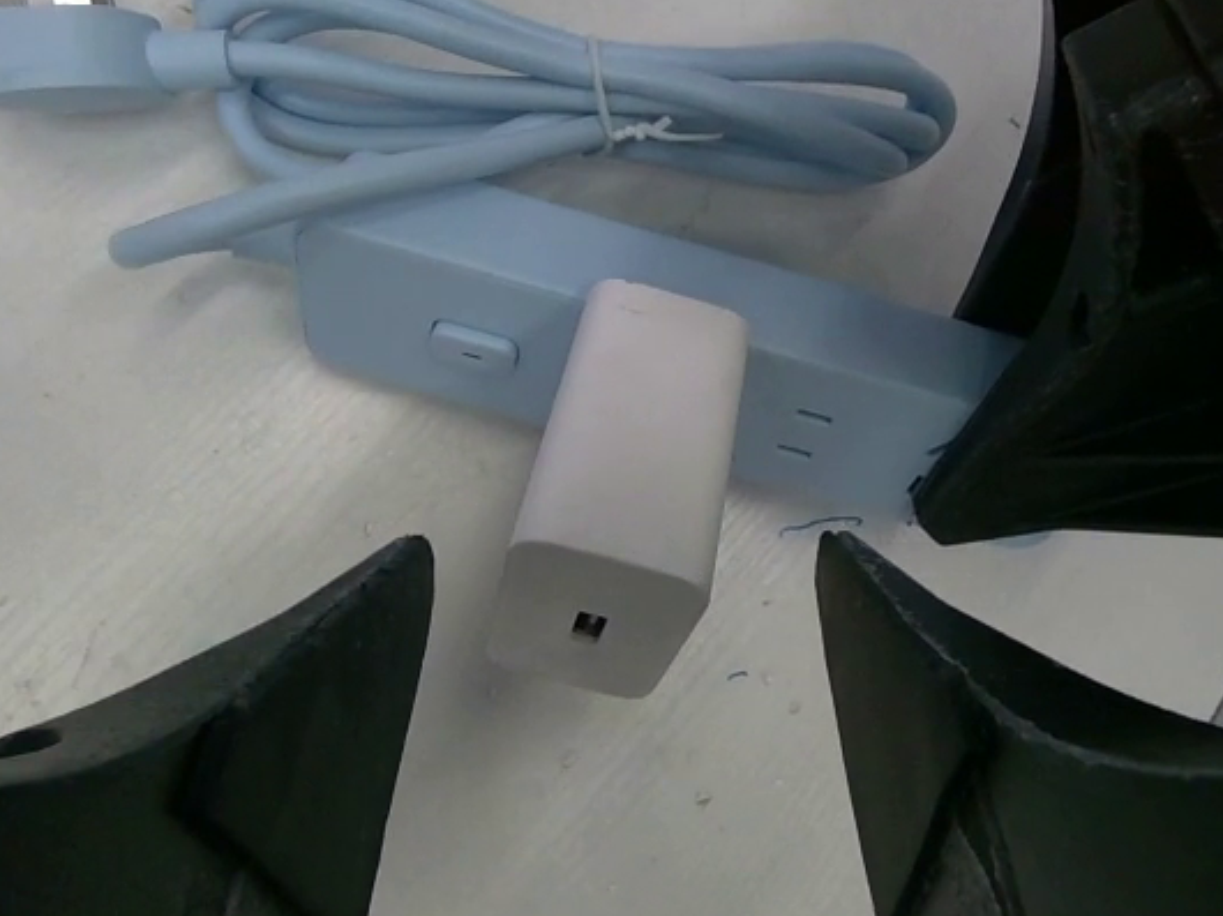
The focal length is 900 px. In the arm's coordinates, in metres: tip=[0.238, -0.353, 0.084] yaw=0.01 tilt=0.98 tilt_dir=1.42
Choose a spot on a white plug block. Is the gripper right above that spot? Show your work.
White plug block: pixel (608, 575)
Spot straight below the gripper: (627, 548)
Error right in the image ~ -0.004 m
Error up in the image ~ -0.004 m
Image right, in the arm's axes = (cos(yaw), sin(yaw)) = (cos(0.01), sin(0.01)) = (1.000, 0.010)
Image up, in the arm's axes = (-sin(yaw), cos(yaw)) = (-0.010, 1.000)
Move = error right * image right + error up * image up = -0.004 * (1.000, 0.010) + (-0.004) * (-0.010, 1.000) = (-0.004, -0.004) m
Target = tip + move = (0.238, -0.353) + (-0.004, -0.004) = (0.234, -0.357) m
Distance to move = sqrt((-0.004)**2 + (-0.004)**2) = 0.006 m
Lined up (within 0.02 m)? 0.006 < 0.02, so yes
